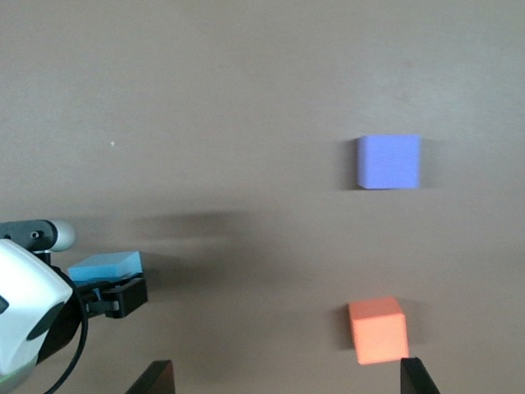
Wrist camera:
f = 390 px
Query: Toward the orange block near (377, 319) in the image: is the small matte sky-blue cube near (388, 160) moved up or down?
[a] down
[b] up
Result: a
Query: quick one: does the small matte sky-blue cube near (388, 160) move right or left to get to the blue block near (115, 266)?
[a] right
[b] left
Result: b
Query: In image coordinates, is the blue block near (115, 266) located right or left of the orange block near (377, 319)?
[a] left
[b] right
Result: a
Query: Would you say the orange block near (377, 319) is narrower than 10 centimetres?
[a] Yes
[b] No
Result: a
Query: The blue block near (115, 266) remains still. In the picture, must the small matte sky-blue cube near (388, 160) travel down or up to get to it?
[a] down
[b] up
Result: a
